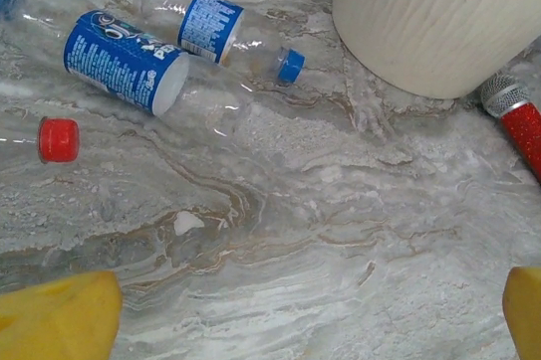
**If the Wahaha bottle near (x=183, y=14) were pushed directly away from the red cap near (x=59, y=141), would it move to the right or left in the image?**
right

**If a pointer landed on the red cap near (x=59, y=141) when it was meant for the Wahaha bottle near (x=183, y=14), which direction would correct it, right or left?**
right

**Rotate this image 180 degrees: would the Wahaha bottle near (x=183, y=14) then appear lower than the red cap near (x=59, y=141)?**
yes

**Starting a slow downward pan at the top of the picture, which would a viewer see before the other: the Wahaha bottle near (x=183, y=14) or the red cap near (x=59, y=141)?**
the Wahaha bottle

